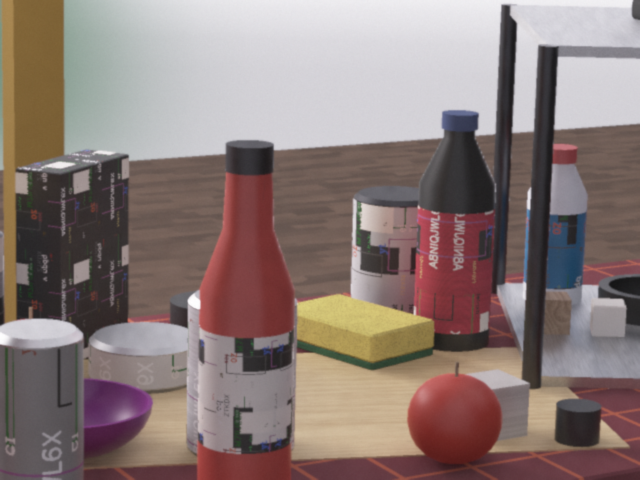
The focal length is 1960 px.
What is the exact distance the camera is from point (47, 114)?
10.930 feet

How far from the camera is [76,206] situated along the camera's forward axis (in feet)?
4.98

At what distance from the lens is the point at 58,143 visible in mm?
3352

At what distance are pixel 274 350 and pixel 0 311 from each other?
1.167ft

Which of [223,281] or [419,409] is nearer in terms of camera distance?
[223,281]

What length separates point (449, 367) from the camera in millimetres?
1559

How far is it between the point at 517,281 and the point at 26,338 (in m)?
0.81

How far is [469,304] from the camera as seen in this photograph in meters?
1.60

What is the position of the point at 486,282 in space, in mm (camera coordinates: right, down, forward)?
(136, 35, 1605)

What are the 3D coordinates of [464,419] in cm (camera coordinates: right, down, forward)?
(9.6, 11.9, 130.0)

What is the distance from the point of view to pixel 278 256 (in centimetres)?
121.5

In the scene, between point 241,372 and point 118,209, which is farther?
point 118,209

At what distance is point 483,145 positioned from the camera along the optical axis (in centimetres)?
689.3

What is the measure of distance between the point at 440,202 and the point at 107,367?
1.007 ft

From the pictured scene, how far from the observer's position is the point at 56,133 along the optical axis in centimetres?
334.7

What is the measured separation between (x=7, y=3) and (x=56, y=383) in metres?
2.24

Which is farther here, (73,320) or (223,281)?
(73,320)
